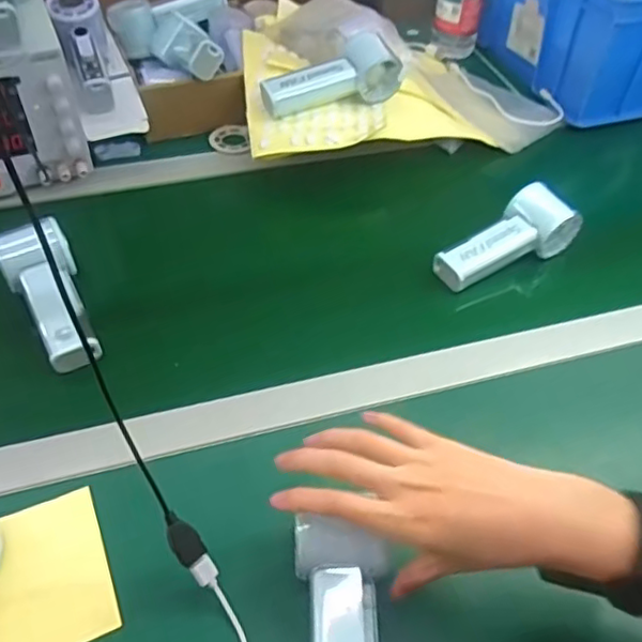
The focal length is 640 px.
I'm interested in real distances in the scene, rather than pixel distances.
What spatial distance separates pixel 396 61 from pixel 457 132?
11.2cm

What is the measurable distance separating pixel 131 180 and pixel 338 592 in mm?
525

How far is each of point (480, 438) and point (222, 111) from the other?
0.501m

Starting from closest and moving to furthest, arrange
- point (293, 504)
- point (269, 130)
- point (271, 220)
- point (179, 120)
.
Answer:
point (293, 504) < point (269, 130) < point (179, 120) < point (271, 220)

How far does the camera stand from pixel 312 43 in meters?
0.823

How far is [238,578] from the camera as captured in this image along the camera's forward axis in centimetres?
47.5

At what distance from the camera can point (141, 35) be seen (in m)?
0.830

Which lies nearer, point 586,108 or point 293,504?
point 293,504

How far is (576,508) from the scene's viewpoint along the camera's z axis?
0.348m

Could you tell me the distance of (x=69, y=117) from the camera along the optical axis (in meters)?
0.648

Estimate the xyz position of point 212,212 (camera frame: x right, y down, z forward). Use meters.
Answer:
(-0.144, -0.144, 0.846)

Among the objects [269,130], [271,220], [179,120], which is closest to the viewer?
[269,130]

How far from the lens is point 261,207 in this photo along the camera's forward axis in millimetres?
856

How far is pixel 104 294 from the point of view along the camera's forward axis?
0.822 metres

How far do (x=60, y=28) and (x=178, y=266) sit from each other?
1.011 ft

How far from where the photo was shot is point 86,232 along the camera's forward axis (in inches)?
31.08

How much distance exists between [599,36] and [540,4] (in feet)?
0.374

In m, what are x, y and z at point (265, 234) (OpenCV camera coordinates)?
(-0.075, -0.117, 0.871)

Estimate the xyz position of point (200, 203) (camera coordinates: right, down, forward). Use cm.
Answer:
(-15.7, -15.3, 83.7)

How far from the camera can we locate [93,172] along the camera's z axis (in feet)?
2.338

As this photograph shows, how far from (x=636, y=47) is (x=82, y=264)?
721 mm

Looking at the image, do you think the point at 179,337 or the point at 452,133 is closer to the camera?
the point at 452,133

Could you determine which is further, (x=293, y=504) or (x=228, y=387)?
(x=228, y=387)
